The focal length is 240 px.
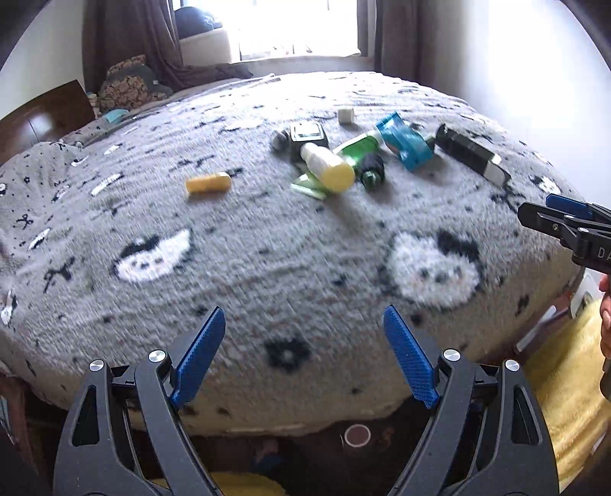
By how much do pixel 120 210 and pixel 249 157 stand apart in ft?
0.673

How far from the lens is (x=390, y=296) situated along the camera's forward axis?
0.513 feet

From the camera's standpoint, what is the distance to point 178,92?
1161 millimetres

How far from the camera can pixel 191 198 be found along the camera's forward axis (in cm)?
25.0

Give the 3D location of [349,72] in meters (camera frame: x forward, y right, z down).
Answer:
(1.080, 0.248, -1.004)

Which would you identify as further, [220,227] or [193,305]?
[220,227]

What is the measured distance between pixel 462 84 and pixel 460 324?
1.814 m

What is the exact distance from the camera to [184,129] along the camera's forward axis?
1.552ft

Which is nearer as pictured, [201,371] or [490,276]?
[201,371]

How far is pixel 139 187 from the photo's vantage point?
0.296 metres

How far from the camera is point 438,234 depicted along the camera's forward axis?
0.598 ft

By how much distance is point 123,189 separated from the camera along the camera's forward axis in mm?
301

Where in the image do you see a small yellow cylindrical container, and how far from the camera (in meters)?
(208,183), 0.248 meters

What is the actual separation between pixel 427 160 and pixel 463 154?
6.5cm

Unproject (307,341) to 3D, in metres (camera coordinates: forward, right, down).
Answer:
(0.145, 0.001, 0.063)

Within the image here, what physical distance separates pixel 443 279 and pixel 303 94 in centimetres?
64.3

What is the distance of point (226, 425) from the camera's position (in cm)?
14.3

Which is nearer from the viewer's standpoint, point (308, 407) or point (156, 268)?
point (308, 407)
